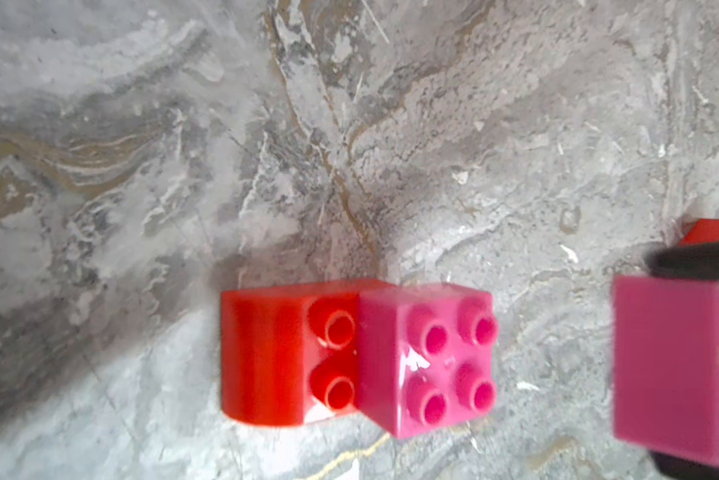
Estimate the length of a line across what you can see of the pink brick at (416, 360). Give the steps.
Real size ~ 3.6 cm
Edges: (360, 359), (491, 362)
Apparent size = sqrt((491 - 360)**2 + (362 - 359)**2) = 131 px
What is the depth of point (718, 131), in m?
0.277
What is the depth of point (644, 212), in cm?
24.3
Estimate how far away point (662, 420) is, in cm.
9.9
